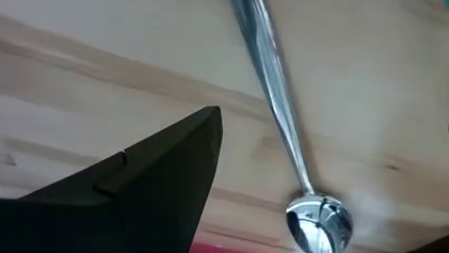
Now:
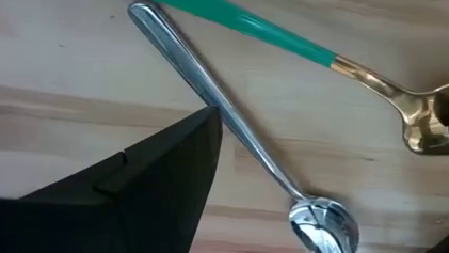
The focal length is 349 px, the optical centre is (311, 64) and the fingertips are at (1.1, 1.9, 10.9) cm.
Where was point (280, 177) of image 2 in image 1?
[299, 171]
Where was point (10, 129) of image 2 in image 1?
[18, 73]
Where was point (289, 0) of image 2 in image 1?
[402, 7]
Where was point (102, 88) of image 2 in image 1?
[149, 50]
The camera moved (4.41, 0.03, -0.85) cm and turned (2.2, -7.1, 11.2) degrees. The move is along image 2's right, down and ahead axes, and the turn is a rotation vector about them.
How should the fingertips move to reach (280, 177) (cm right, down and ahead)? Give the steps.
Match in image 1: (299, 171)
Lens distortion: small
With the camera's turn undone = (299, 171) rotated by (-2.2, 7.1, -11.2) degrees = (365, 183)
Shift in x = 365 − 280 = 85 px
Pixels from centre = 365 − 311 = 54 px
Depth = (focal length × move right − pixels from centre × move ahead) / shift = (349 × 4.41 − 54 × (-0.85)) / 85 = (1539.09 − (-45.9)) / 85 = 1584.99 / 85 = 18.6 cm
Right of the camera = (x − centre x) × depth / focal length = (280 − 311) × 18.6 / 349 = -1.7 cm
Down from the camera = (y − centre y) × depth / focal length = (177 − 64) × 18.6 / 349 = 6.0 cm
Offset = (right, down, depth) − fingertips = (-1.7, 6.0, 18.6) − (1.1, 1.9, 10.9) = (-2.8, 4.1, 7.7) cm
If I closed now, would that point be between the fingertips? no
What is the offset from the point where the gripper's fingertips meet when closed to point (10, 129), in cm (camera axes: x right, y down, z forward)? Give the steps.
Match in image 1: (18, 73)
Lens distortion: small
With the camera's turn undone = (18, 73) rotated by (-2.2, 7.1, -11.2) degrees = (92, 133)
Shift in x = 92 − 10 = 82 px
Pixels from centre = 92 − 311 = -219 px
Depth = (focal length × move right − pixels from centre × move ahead) / shift = (349 × 4.41 − (-219) × (-0.85)) / 82 = (1539.09 − 186.15) / 82 = 1352.94 / 82 = 16.5 cm
Right of the camera ≈ -14.5 cm
Down from the camera ≈ 3.1 cm
Offset = (right, down, depth) − fingertips = (-14.5, 3.1, 16.5) − (1.1, 1.9, 10.9) = (-15.6, 1.2, 5.6) cm
If I closed now, would that point be between the fingertips? no
